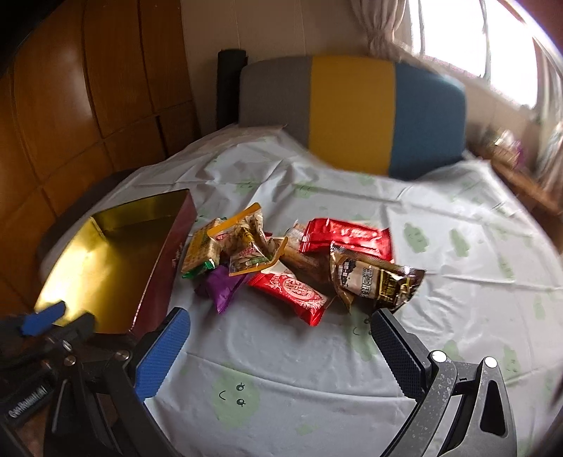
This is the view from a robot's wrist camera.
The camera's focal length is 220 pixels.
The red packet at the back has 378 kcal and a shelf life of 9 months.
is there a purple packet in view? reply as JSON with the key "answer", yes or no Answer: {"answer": "yes"}
What depth would a depth sensor at the camera report for the spot at (418, 97)? In inches, please. Answer: 24 in
Compare the depth of the snack packets at (299, 260) and the spot at (95, 249); which is closer to the camera? Answer: the snack packets at (299, 260)
Tell me the distance from the viewpoint to the spot at (208, 120). In inches, please. Answer: 51 in
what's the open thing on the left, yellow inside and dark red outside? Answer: an open bin
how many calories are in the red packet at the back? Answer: 378 kcal
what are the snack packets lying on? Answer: a white patterned sheet
